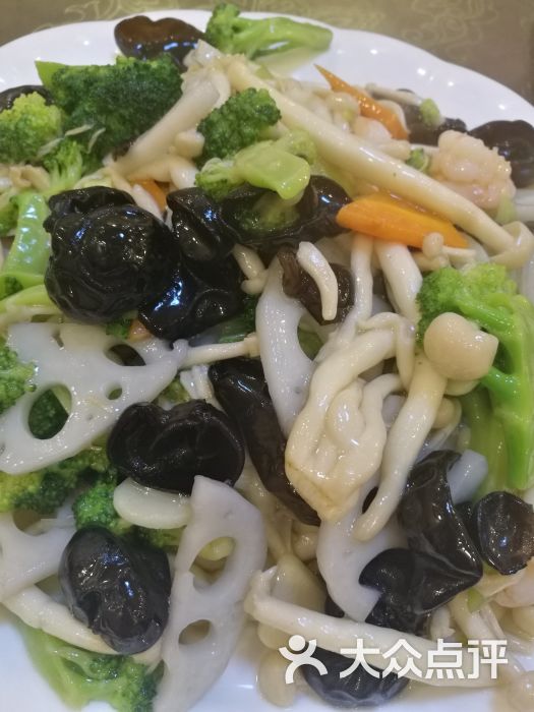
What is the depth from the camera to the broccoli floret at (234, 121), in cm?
22.6
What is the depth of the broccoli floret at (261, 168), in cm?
21.4
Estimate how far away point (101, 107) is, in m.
0.219
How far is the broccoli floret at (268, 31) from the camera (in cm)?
27.2
